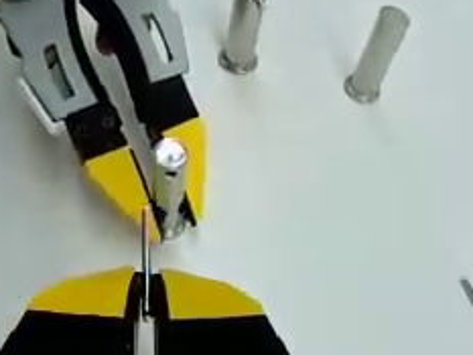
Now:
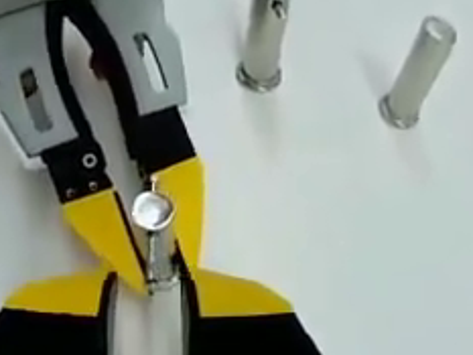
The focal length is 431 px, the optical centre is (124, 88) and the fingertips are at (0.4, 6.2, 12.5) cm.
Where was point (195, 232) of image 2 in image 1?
[200, 188]
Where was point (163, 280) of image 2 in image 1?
[172, 231]
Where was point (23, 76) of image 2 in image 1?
[46, 50]
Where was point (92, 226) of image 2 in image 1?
[112, 178]
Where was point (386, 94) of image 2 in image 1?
[350, 74]
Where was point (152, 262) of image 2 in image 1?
[169, 211]
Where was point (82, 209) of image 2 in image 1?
[102, 164]
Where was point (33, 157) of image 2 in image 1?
[58, 121]
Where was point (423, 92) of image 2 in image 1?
[382, 71]
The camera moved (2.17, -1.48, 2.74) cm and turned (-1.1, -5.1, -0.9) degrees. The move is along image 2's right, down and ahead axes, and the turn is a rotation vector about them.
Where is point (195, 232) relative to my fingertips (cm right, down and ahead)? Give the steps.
Same point in image 1: (200, 188)
Lens distortion: too large to triangulate
Depth by eye ~ 15.7 cm
Right of the camera ~ 2.7 cm
Down from the camera ~ 5.5 cm
From the fingertips = (right, down, depth) - fingertips = (2.7, 5.5, 15.7) - (0.4, 6.2, 12.5) = (2.3, -0.7, 3.2) cm
Between the fingers? no
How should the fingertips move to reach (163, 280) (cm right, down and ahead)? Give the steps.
Same point in image 1: (172, 231)
Lens distortion: too large to triangulate
Depth by eye ~ 16.0 cm
Right of the camera ~ 1.5 cm
Down from the camera ~ 7.7 cm
From the fingertips = (right, down, depth) - fingertips = (1.5, 7.7, 16.0) - (0.4, 6.2, 12.5) = (1.1, 1.5, 3.5) cm
Between the fingers? no
